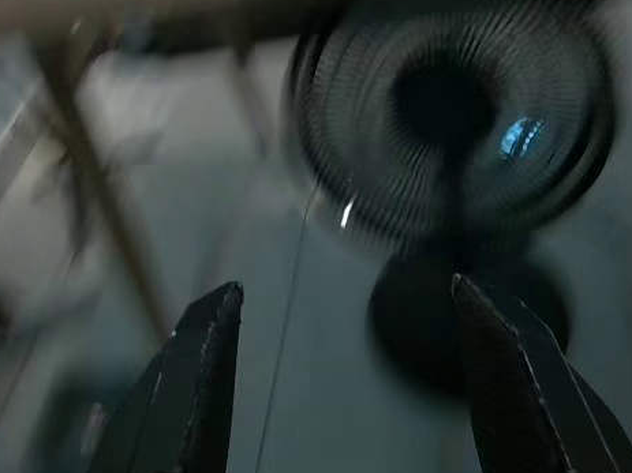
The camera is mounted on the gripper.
Can you tell me whether pixel 194,360 or pixel 448,160 is closer to the camera?
Pixel 194,360.
Could you tell me how far apart pixel 492,113 and pixel 194,360 really are?
63.4 cm.
100 cm — is pixel 582,75 closer than that to the camera? Reply YES or NO.
YES.
I want to know how far pixel 597,141 is from the camera.
61.3 cm.
Tell me the distance between the camera and pixel 492,113.
65.4 cm.
How far does pixel 598,165 sit from pixel 597,141?
2.7 cm.
Any idea how far pixel 582,75 is from pixel 411,156?
20.2 cm.
